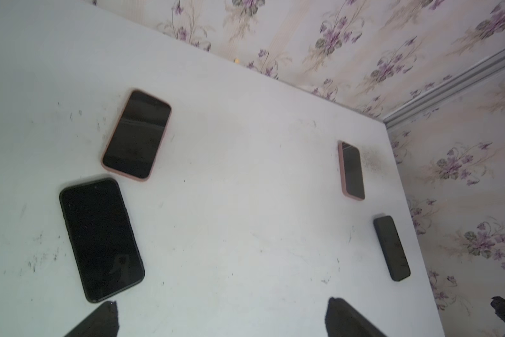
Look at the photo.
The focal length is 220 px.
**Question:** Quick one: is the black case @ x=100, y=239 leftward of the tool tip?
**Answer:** Yes.

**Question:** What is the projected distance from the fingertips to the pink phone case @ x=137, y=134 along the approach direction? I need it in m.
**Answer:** That'd be 0.296 m.

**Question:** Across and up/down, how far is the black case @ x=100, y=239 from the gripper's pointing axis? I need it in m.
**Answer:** You'd move 0.171 m left and 0.104 m down.

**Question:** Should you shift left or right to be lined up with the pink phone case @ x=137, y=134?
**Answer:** Easy: left.

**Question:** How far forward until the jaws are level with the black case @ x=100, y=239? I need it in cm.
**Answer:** The black case @ x=100, y=239 is 17.4 cm ahead.

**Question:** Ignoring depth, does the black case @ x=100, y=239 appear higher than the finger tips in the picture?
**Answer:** Yes.

